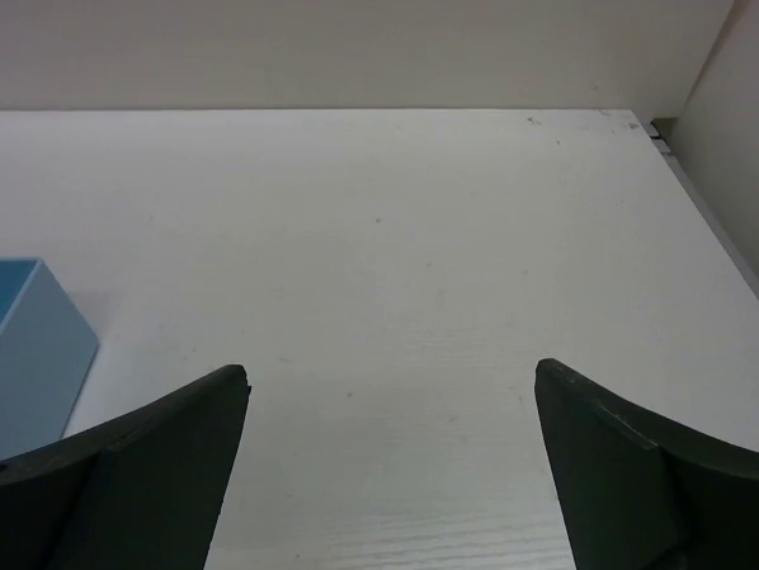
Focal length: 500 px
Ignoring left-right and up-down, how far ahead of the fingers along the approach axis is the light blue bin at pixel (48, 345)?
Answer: 68 millimetres
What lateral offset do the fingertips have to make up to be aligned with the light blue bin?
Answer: Left 178 millimetres
